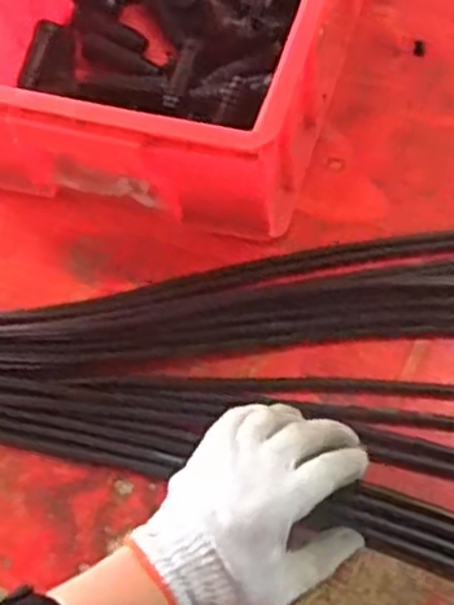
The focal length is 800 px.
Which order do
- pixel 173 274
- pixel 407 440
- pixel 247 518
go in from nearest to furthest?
pixel 247 518 < pixel 407 440 < pixel 173 274

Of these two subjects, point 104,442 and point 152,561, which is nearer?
point 152,561

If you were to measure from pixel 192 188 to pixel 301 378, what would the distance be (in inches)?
6.52

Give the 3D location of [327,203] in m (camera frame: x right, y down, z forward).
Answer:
(0.086, -0.085, 0.672)

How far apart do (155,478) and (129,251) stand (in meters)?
0.181

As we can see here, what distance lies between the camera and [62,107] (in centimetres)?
56.8

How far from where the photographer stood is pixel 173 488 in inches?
21.71

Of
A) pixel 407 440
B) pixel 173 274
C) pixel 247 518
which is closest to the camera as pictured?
pixel 247 518

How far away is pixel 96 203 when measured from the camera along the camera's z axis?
68.6 centimetres

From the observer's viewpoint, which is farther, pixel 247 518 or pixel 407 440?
pixel 407 440

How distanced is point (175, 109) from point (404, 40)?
0.232 m

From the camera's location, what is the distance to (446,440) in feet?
1.852

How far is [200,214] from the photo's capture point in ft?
2.179

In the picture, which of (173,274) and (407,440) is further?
(173,274)

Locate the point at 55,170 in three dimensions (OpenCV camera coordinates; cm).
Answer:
(-13.5, -10.5, 63.9)

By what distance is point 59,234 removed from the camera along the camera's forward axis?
69.2cm

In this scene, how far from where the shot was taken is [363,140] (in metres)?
0.687

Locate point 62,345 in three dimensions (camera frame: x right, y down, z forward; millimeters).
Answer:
(-126, 32, 639)

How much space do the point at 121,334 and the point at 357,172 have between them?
0.790 ft

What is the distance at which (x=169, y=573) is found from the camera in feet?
1.698

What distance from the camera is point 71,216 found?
69.3 centimetres

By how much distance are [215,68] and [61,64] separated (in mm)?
156

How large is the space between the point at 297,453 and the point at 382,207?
0.799ft
